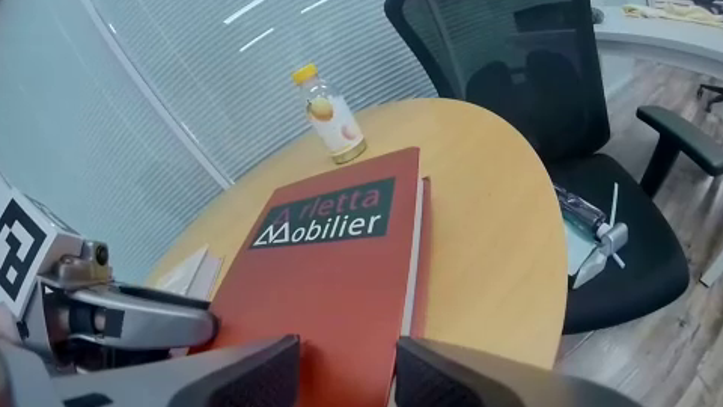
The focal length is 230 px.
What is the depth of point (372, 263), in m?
0.124
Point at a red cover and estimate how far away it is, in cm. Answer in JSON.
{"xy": [336, 290], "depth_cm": 12.2}
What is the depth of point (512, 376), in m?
0.050
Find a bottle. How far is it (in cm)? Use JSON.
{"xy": [327, 110], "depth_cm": 33.8}
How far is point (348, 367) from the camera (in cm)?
10.1
